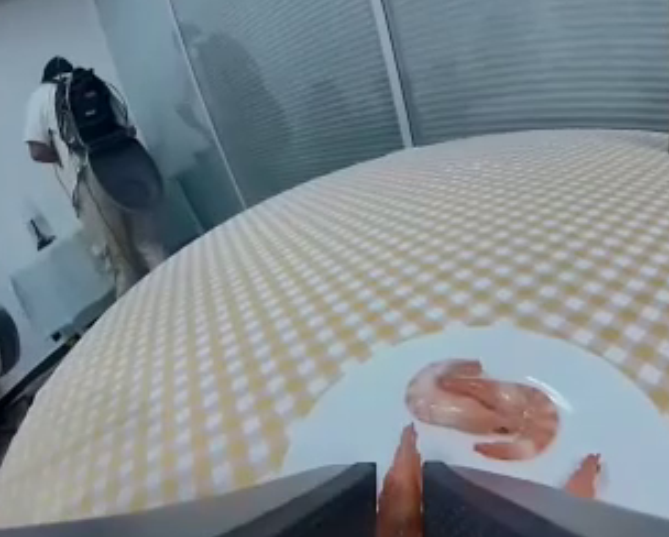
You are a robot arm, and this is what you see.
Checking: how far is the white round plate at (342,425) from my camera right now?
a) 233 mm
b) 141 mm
b)
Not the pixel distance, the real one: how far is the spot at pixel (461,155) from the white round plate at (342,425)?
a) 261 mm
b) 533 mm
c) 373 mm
b)
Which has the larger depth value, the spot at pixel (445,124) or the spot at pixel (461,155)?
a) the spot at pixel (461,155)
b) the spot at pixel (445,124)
b)
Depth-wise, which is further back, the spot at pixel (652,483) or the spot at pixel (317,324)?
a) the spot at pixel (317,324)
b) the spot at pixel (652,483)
a)
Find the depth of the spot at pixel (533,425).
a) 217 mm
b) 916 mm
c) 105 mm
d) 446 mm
c)
